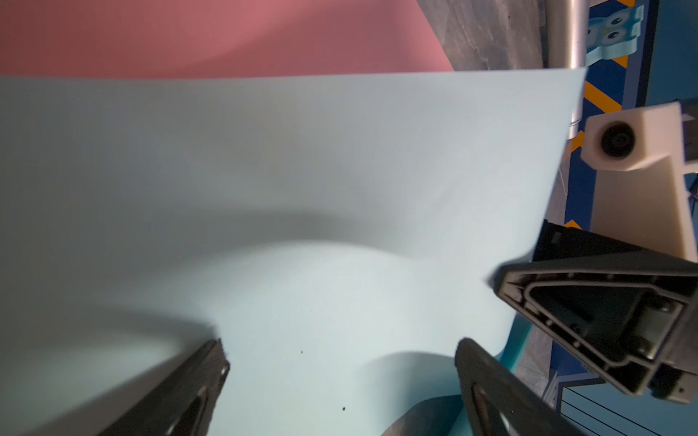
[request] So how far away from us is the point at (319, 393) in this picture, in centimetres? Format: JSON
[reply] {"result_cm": 12.7}
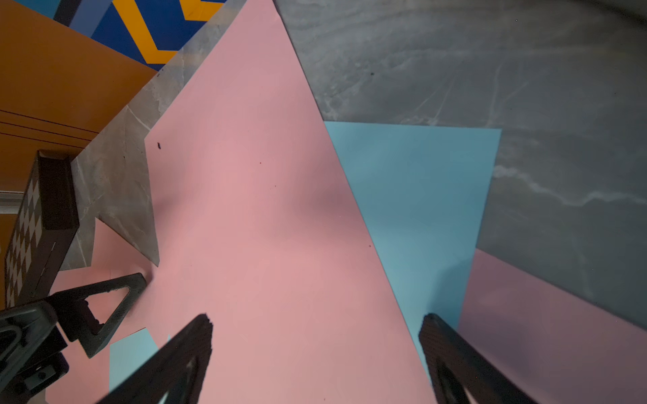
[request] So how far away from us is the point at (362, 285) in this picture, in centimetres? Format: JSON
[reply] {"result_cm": 12.3}
